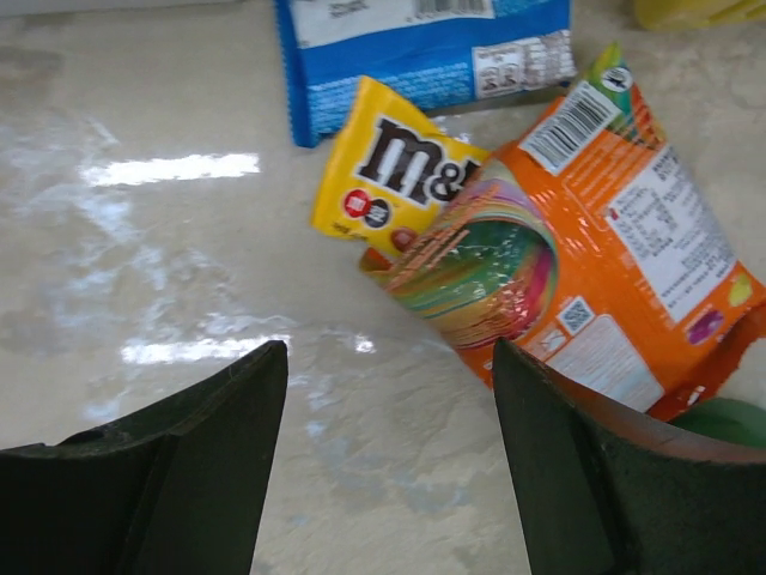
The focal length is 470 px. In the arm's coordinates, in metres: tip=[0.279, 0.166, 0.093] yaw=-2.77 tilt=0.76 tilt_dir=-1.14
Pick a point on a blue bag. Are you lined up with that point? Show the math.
Blue bag: at (419, 48)
Going straight down, the gripper lands at: (399, 313)
Gap right in the picture ≈ 0.009 m
Gap up in the picture ≈ 0.109 m
Picture right, in the arm's axes = (cos(yaw), sin(yaw)) = (cos(-2.77), sin(-2.77)) = (-0.932, -0.363)
Picture up, in the arm's axes = (-sin(yaw), cos(yaw)) = (0.363, -0.932)
Move = gap right × picture right + gap up × picture up = 0.009 × (-0.932, -0.363) + 0.109 × (0.363, -0.932) = (0.031, -0.105) m
New position = tip + move = (0.279, 0.166) + (0.031, -0.105) = (0.310, 0.061) m
Distance to move = √(0.031² + (-0.105)²) = 0.109 m
Lined up (within 0.02 m)? 0.109 ≥ 0.02, so no
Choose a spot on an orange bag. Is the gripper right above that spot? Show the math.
Orange bag: at (575, 264)
Going straight down, the gripper lands at: (399, 313)
Gap right in the picture ≈ 0.066 m
Gap up in the picture ≈ 0.026 m
Picture right, in the arm's axes = (cos(yaw), sin(yaw)) = (cos(-2.77), sin(-2.77)) = (-0.932, -0.363)
Picture up, in the arm's axes = (-sin(yaw), cos(yaw)) = (0.363, -0.932)
Move = gap right × picture right + gap up × picture up = 0.066 × (-0.932, -0.363) + 0.026 × (0.363, -0.932) = (-0.052, -0.048) m
New position = tip + move = (0.279, 0.166) + (-0.052, -0.048) = (0.227, 0.118) m
Distance to move = √((-0.052)² + (-0.048)²) = 0.071 m
Lined up (within 0.02 m)? 0.071 ≥ 0.02, so no
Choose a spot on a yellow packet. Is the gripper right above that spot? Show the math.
Yellow packet: at (389, 168)
Going straight down, the gripper lands at: (399, 313)
Gap right in the picture ≈ -0.004 m
Gap up in the picture ≈ 0.065 m
Picture right, in the arm's axes = (cos(yaw), sin(yaw)) = (cos(-2.77), sin(-2.77)) = (-0.932, -0.363)
Picture up, in the arm's axes = (-sin(yaw), cos(yaw)) = (0.363, -0.932)
Move = gap right × picture right + gap up × picture up = -0.004 × (-0.932, -0.363) + 0.065 × (0.363, -0.932) = (0.027, -0.059) m
New position = tip + move = (0.279, 0.166) + (0.027, -0.059) = (0.306, 0.107) m
Distance to move = √(0.027² + (-0.059)²) = 0.065 m
Lined up (within 0.02 m)? 0.065 ≥ 0.02, so no
